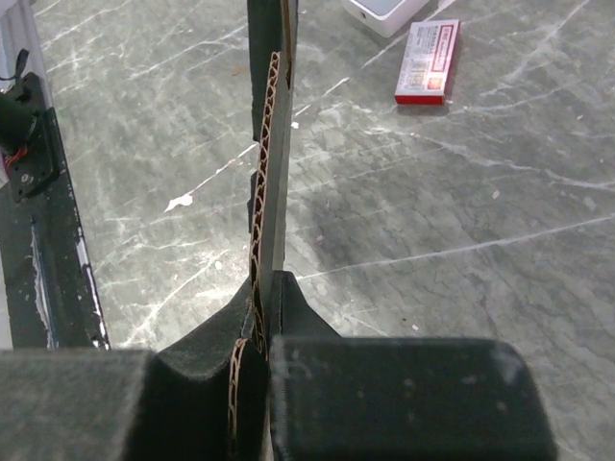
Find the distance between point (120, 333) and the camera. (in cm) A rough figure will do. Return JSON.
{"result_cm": 38}
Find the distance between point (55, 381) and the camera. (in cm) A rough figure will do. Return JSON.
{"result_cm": 3}
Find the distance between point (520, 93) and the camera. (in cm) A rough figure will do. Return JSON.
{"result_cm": 31}
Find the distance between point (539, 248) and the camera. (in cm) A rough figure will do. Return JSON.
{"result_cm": 28}
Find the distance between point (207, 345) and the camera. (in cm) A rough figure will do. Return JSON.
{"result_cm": 8}
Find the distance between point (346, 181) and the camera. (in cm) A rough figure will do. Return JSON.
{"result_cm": 34}
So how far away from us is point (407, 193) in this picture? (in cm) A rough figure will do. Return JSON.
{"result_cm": 32}
